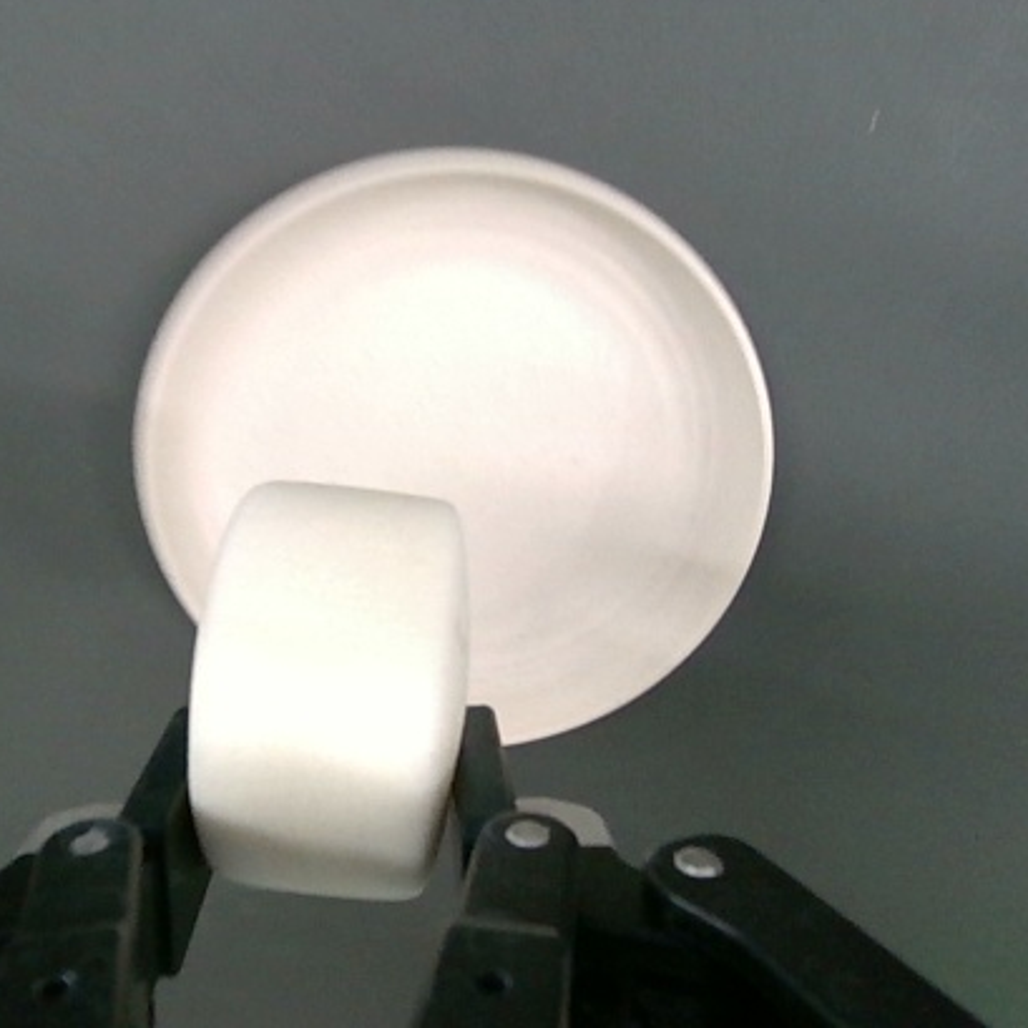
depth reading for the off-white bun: 13.1 centimetres
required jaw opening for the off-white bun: 3.8 centimetres
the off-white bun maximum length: 5.9 centimetres
